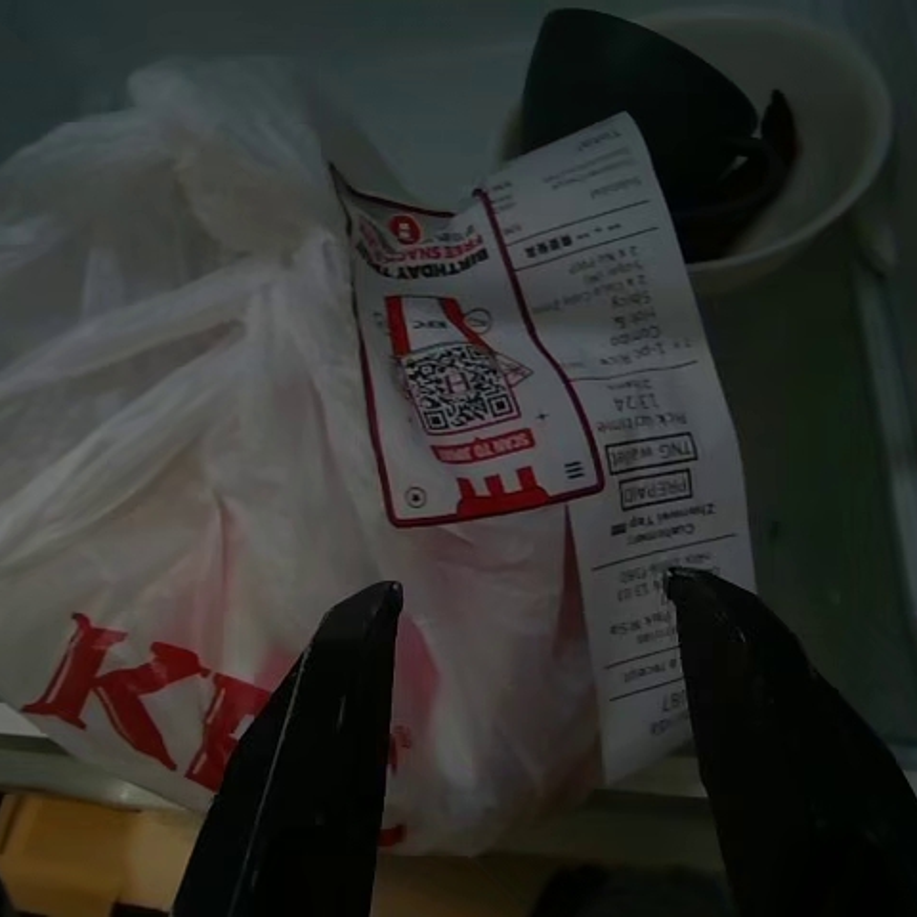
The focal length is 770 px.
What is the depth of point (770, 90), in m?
0.323
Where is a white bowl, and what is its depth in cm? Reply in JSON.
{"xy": [812, 134], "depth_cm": 31.6}
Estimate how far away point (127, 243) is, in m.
0.202
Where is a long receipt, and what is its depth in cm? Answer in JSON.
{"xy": [574, 381], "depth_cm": 20.6}
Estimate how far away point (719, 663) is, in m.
0.093
